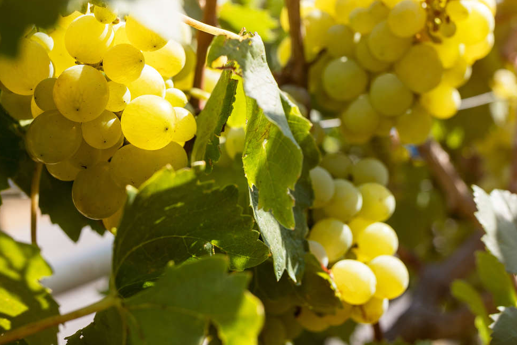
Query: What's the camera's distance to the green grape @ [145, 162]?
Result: It's roughly 28.8 cm from the lens.
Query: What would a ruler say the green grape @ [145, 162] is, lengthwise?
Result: Estimated 2.9 cm.
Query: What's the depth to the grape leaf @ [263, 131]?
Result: 28.6 cm from the camera.
